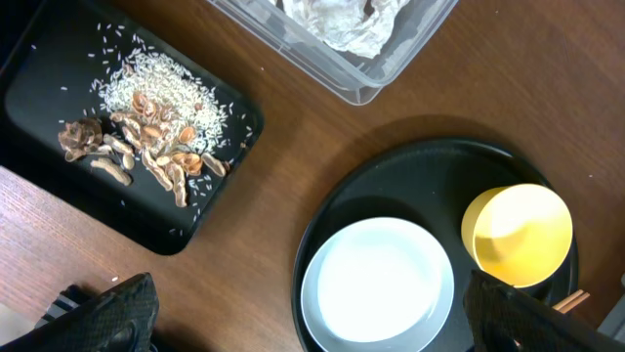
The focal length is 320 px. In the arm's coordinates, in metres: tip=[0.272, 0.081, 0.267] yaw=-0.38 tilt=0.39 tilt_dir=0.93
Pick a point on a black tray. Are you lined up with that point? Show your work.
Black tray: at (417, 185)
Going straight down, the gripper lands at: (288, 186)
Gap right in the image ≈ 0.157 m
Gap up in the image ≈ 0.000 m
Image right, in the arm's axes = (cos(yaw), sin(yaw)) = (cos(-0.38), sin(-0.38)) = (0.929, -0.371)
Image up, in the arm's axes = (-sin(yaw), cos(yaw)) = (0.371, 0.929)
Move = gap right × image right + gap up × image up = 0.157 × (0.929, -0.371) + 0.000 × (0.371, 0.929) = (0.146, -0.058) m
Goal = tip + move = (0.272, 0.081) + (0.146, -0.058) = (0.418, 0.023) m
Distance to move = √(0.146² + (-0.058)²) = 0.157 m
Lined up (within 0.02 m)? 0.157 ≥ 0.02, so no
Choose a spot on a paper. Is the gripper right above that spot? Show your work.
Paper: at (354, 32)
Going straight down, the gripper lands at: (288, 186)
Gap right in the image ≈ 0.071 m
Gap up in the image ≈ 0.170 m
Image right, in the arm's axes = (cos(yaw), sin(yaw)) = (cos(-0.38), sin(-0.38)) = (0.929, -0.371)
Image up, in the arm's axes = (-sin(yaw), cos(yaw)) = (0.371, 0.929)
Move = gap right × image right + gap up × image up = 0.071 × (0.929, -0.371) + 0.170 × (0.371, 0.929) = (0.129, 0.132) m
Goal = tip + move = (0.272, 0.081) + (0.129, 0.132) = (0.401, 0.213) m
Distance to move = √(0.129² + 0.132²) = 0.185 m
Lined up (within 0.02 m)? 0.185 ≥ 0.02, so no
